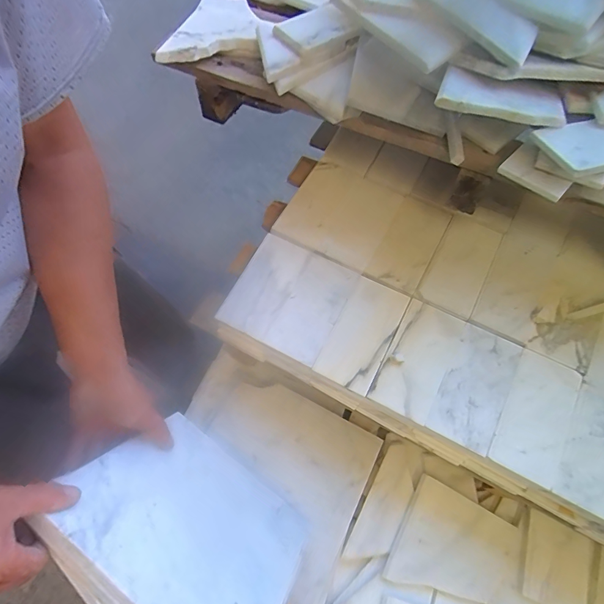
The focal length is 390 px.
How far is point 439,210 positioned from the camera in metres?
0.574

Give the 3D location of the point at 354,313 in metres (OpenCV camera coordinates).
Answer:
(0.072, 0.016, 0.525)

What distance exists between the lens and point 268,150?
5.806ft

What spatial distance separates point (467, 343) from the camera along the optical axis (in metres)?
0.503

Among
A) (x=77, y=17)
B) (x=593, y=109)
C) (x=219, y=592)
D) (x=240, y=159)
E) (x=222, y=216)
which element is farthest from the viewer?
(x=240, y=159)

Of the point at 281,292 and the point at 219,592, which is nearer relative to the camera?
the point at 219,592

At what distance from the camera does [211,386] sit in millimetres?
625

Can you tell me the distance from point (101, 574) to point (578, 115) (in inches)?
26.82

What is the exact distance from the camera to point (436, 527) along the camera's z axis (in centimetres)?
53.0

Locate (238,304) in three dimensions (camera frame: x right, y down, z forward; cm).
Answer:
(-8.8, 0.4, 53.9)

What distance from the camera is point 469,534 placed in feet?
1.738

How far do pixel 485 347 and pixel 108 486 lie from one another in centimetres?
46.3

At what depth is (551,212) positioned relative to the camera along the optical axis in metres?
0.551

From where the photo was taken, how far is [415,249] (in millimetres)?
556

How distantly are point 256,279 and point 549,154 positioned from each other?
1.233 feet

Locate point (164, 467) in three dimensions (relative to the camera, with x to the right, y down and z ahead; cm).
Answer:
(-16.1, 19.4, 45.4)

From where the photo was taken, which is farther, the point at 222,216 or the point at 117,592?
the point at 222,216

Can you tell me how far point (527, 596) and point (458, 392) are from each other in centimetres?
28.7

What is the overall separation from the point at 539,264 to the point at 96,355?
58.1 centimetres

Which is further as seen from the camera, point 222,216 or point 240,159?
point 240,159

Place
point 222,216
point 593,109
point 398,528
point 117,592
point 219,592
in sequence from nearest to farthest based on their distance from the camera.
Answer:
point 117,592 < point 219,592 < point 593,109 < point 398,528 < point 222,216

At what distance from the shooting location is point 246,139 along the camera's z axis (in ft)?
6.025

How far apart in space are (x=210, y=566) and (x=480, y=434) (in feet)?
1.083
